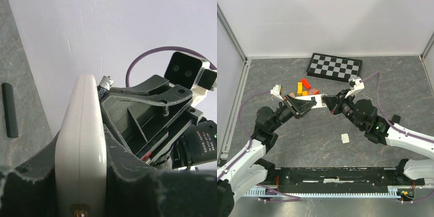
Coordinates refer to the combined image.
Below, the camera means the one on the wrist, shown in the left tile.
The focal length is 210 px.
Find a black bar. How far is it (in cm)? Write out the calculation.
Location: (9, 109)
Edge pixels: (6, 82), (13, 137)
Size in the image = sqrt((13 - 6)**2 + (137 - 82)**2) = 55 px
Physical size ~ 15.1 cm
Depth = focal length * physical size / size in the image = 210 * 15.1 / 55 = 57.7 cm
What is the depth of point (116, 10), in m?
0.768
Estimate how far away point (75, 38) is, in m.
0.797
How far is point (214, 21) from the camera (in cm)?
74.2
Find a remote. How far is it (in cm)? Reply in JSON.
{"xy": [81, 106], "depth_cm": 10.7}
